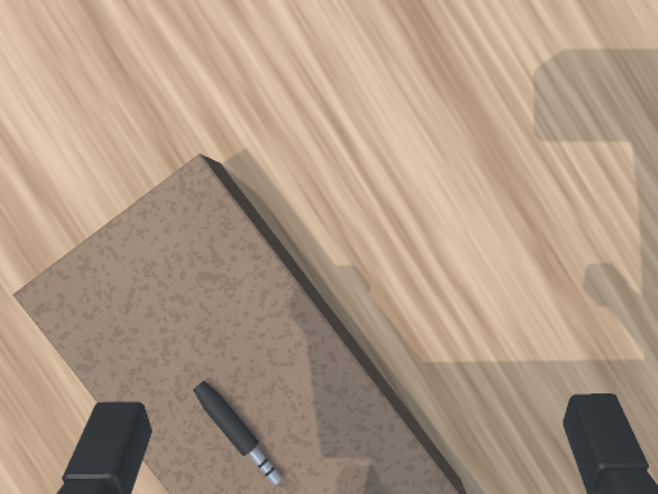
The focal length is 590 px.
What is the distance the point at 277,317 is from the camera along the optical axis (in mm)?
193

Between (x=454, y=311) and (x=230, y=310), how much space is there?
8.3cm

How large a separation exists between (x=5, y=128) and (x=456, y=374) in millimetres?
189

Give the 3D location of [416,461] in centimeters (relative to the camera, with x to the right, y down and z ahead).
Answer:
(2.9, 7.0, 19.2)

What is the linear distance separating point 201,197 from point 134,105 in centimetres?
5.6

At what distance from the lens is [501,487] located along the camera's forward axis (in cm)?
22.0

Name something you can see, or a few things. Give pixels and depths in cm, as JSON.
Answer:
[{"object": "box", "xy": [250, 343], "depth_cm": 19.4}, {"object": "plug", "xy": [235, 429], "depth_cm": 18.8}]

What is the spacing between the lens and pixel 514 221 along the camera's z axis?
217mm

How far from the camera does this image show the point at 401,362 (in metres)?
0.22

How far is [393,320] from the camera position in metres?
0.22

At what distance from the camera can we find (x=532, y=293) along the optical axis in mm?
217

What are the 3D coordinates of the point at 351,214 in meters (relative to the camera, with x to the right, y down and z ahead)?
(0.008, -0.012, 0.220)

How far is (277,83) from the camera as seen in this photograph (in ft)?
0.72

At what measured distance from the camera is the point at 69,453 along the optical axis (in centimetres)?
22.9

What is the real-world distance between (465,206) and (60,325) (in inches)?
5.66
